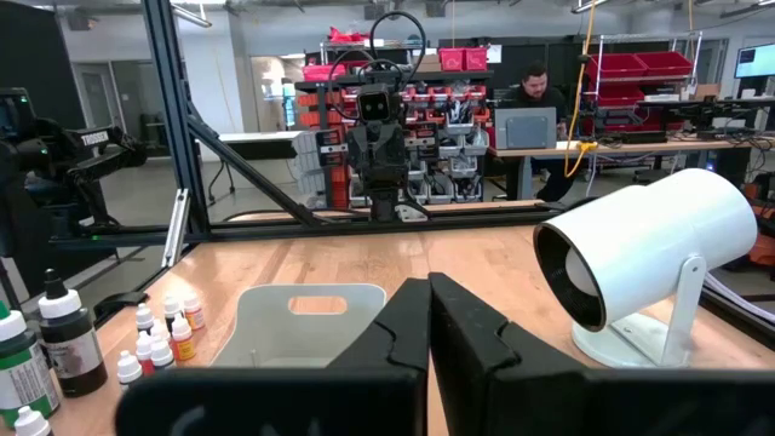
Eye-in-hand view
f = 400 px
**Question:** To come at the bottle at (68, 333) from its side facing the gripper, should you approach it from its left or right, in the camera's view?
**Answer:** right

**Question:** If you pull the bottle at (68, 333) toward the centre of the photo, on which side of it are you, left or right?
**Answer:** right

